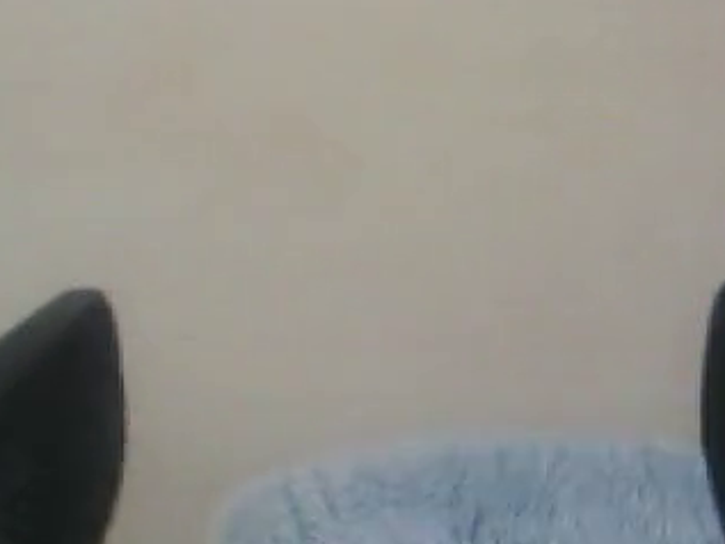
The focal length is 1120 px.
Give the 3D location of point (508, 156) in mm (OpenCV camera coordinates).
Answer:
(40, -31, 304)

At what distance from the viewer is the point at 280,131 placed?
1.060 ft

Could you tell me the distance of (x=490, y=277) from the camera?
0.949 ft

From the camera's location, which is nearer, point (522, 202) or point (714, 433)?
point (714, 433)

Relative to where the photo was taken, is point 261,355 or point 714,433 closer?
point 714,433

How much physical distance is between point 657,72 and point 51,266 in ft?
0.578

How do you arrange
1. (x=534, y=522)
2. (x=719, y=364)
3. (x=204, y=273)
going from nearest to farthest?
(x=719, y=364)
(x=534, y=522)
(x=204, y=273)

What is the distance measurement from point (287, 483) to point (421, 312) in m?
0.052

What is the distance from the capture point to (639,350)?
0.273 meters

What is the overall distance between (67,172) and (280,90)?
66mm

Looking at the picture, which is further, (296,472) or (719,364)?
(296,472)

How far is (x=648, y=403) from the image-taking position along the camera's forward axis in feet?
0.875

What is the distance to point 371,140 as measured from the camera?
0.315 m

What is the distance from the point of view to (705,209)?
285mm

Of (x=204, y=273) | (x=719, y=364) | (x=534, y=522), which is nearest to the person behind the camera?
(x=719, y=364)

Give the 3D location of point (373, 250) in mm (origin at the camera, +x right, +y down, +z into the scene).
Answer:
(3, -6, 300)

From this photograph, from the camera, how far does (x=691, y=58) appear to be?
30.5 centimetres

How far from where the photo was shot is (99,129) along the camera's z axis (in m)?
0.337

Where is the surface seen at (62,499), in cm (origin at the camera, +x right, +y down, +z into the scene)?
(-2.7, 2.0, 10.7)

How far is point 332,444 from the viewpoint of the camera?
0.917ft

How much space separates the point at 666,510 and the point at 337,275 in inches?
3.92

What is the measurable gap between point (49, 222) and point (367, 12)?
111 mm

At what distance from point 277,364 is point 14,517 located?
7.71 inches
